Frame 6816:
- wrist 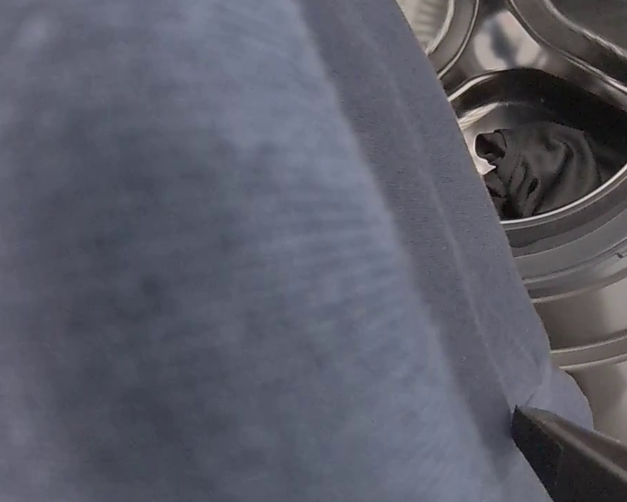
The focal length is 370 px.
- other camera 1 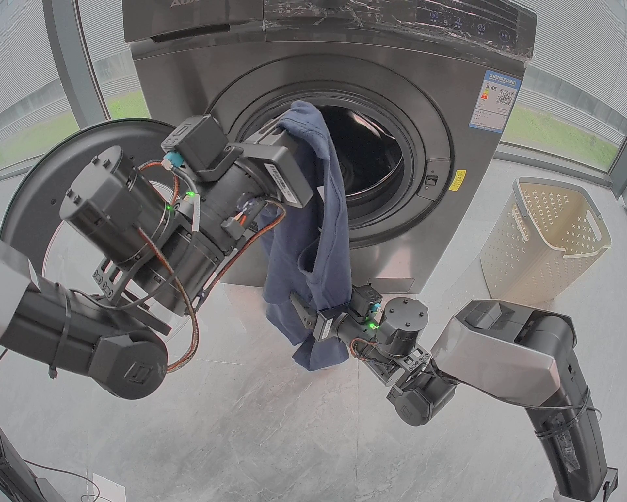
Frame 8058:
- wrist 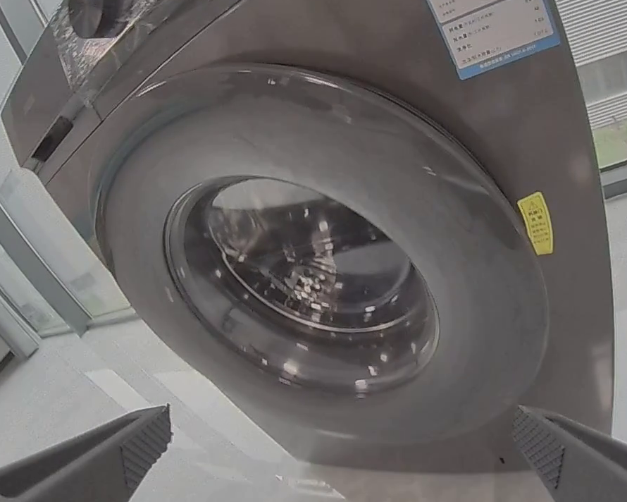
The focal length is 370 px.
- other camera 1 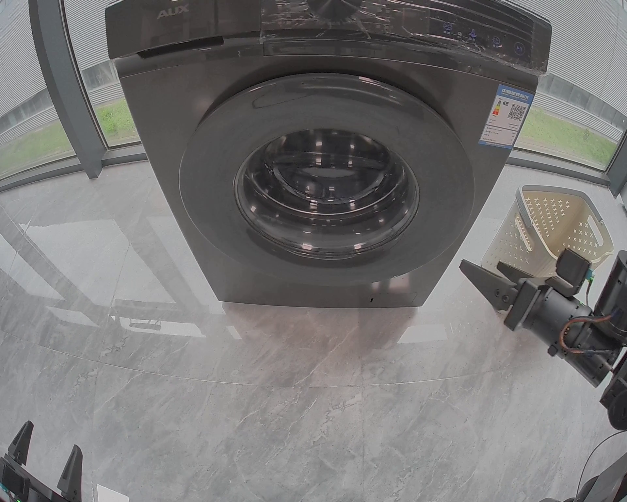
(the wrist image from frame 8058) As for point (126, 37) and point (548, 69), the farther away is point (126, 37).
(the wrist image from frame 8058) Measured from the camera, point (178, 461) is 924 millimetres away.
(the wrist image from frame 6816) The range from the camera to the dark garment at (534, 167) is 281 millimetres.
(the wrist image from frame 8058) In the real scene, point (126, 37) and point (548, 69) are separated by 315 millimetres, point to point.
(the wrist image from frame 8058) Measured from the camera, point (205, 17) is 231 millimetres away.
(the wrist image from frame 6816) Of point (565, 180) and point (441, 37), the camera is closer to point (565, 180).
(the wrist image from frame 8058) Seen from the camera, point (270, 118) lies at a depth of 271 millimetres.
